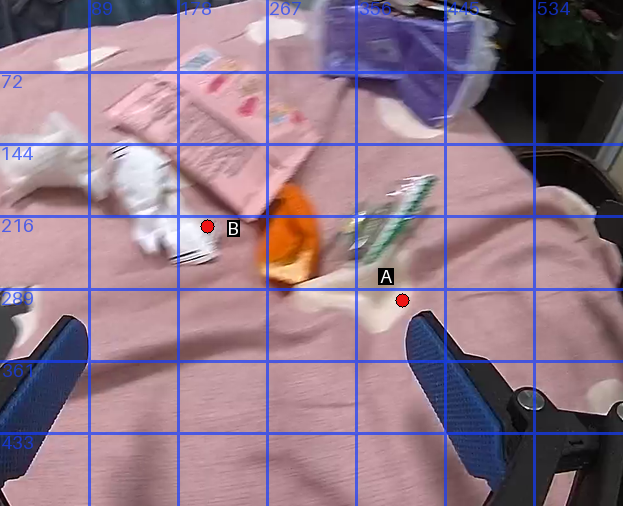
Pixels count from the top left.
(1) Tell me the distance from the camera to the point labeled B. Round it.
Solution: 0.24 metres
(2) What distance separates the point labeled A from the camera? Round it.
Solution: 0.21 metres
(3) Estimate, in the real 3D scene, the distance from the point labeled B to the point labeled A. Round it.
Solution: 0.12 metres
